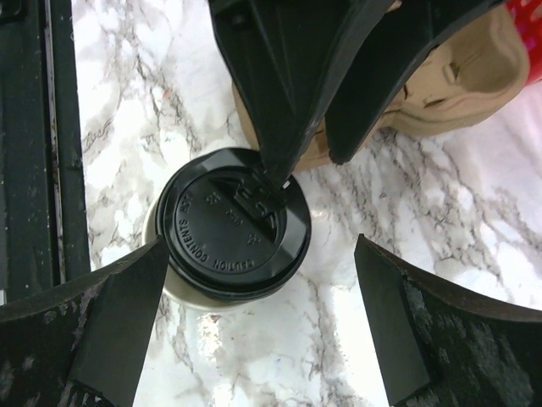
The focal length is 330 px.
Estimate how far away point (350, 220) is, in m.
0.298
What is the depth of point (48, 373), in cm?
7.2
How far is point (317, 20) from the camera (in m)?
0.121
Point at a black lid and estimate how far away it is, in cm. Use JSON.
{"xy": [235, 231], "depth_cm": 17.8}
